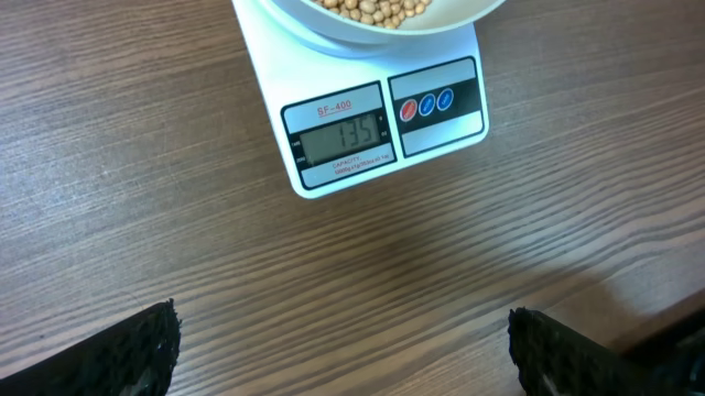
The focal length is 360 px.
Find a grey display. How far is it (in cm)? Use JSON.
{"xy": [350, 135], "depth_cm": 23.4}
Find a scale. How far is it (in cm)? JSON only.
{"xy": [378, 106], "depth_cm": 23.5}
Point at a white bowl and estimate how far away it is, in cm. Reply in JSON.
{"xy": [320, 21], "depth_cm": 15.4}
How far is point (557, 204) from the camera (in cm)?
30.9
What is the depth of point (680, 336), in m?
0.36
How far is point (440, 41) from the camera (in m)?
0.24
